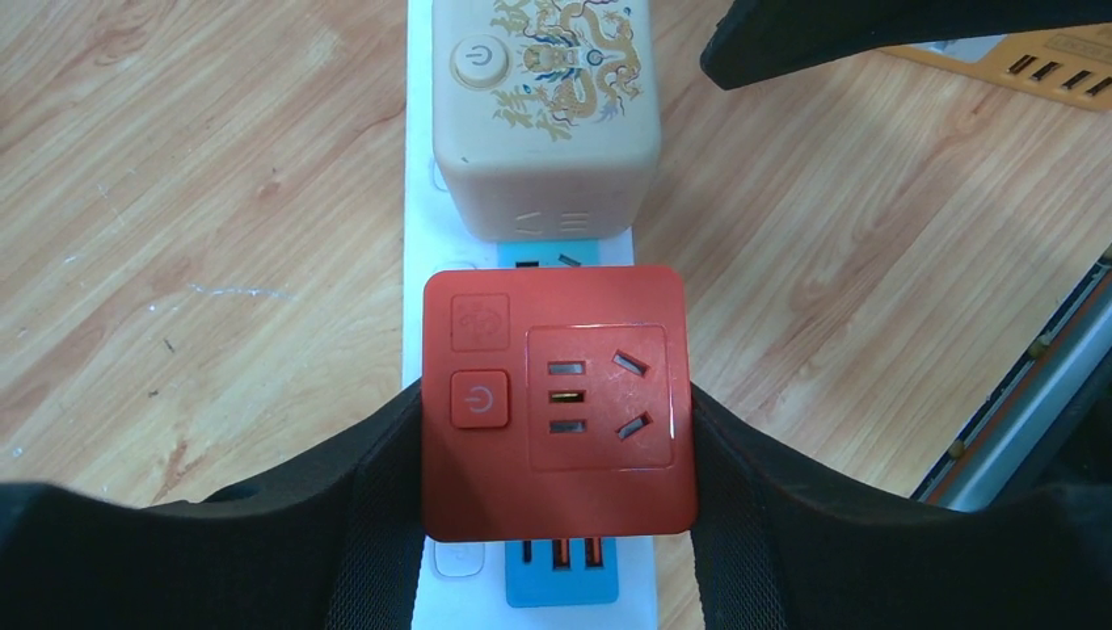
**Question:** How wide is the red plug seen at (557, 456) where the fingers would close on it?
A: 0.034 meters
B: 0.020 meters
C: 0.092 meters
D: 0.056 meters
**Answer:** D

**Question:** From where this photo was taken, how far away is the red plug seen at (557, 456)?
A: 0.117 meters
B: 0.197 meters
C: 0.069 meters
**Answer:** A

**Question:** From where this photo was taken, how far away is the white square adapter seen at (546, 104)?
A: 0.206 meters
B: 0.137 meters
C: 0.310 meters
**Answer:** B

